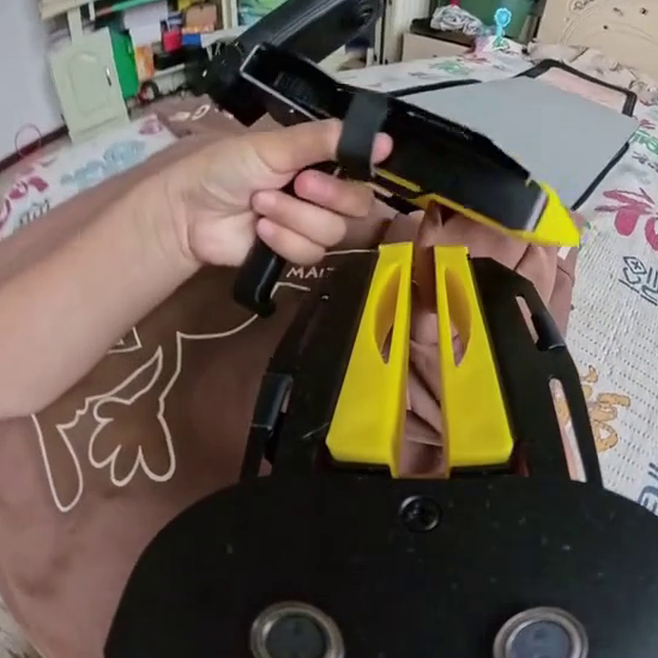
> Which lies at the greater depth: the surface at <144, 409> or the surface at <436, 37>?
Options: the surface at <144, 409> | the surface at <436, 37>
the surface at <436, 37>
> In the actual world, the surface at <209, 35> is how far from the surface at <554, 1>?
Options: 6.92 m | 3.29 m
3.29 m
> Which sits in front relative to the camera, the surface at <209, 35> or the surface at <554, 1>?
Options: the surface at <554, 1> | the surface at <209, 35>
the surface at <554, 1>
